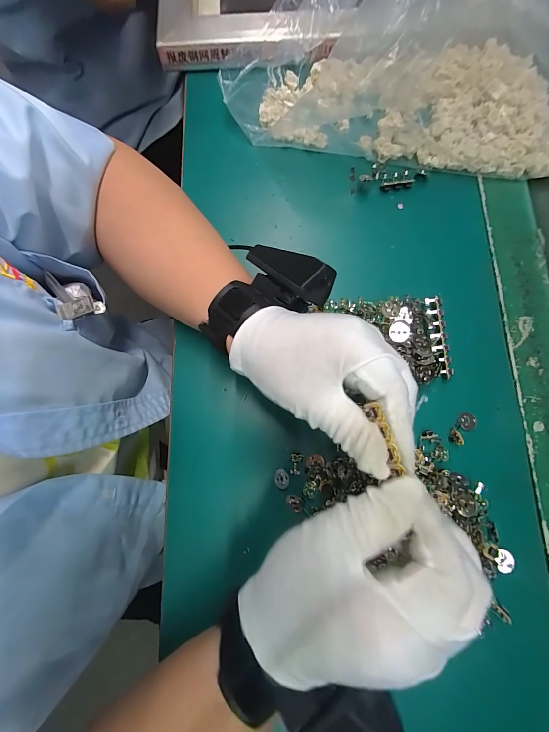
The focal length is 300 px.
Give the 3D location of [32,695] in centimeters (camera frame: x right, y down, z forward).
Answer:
(-13.5, 18.3, 16.9)

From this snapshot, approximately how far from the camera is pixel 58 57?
16.36 inches

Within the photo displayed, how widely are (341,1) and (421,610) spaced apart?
1.566 ft

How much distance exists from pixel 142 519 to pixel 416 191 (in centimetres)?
41.4

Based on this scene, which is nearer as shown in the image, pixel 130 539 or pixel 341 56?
pixel 130 539

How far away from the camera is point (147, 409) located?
28.6 cm

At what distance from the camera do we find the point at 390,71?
0.955 feet

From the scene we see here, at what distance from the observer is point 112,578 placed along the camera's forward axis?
0.782ft

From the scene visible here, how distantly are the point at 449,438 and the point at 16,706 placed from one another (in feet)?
1.060

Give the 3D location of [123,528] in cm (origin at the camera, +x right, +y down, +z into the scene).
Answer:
(-12.2, 13.1, 24.4)

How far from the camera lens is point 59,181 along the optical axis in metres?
0.220

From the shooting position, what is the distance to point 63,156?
0.709 feet

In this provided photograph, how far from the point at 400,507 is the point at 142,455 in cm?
24.4

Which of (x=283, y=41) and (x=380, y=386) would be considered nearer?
(x=380, y=386)

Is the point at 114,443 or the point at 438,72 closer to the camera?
the point at 114,443

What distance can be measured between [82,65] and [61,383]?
1.682 feet

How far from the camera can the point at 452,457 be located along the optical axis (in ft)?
0.832

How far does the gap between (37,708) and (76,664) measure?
3.4 centimetres

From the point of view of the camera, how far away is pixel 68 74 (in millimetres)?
435

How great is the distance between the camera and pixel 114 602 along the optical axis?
24.7cm

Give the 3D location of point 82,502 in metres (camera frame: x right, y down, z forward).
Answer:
(-0.128, 0.091, 0.202)

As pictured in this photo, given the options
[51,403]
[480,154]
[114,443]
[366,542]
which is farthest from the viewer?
[480,154]

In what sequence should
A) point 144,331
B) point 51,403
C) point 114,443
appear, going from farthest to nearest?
point 144,331 > point 114,443 > point 51,403
